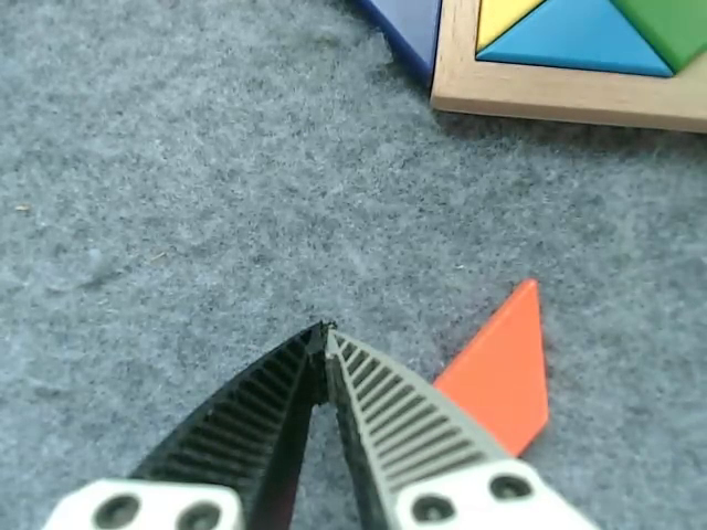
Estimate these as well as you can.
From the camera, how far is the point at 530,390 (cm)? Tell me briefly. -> 11.9 cm or so.
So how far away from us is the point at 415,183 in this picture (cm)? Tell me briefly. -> Roughly 13.4 cm.
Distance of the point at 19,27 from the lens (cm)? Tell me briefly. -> Depth: 14.4 cm.
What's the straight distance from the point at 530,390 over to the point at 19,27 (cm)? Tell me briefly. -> 17.2 cm
